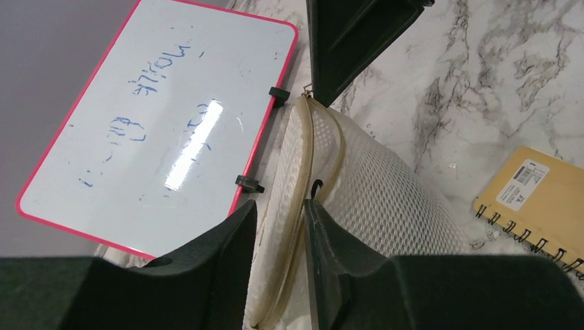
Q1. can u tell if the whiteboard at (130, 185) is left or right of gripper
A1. left

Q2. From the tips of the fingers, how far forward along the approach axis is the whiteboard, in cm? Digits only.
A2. 16.8

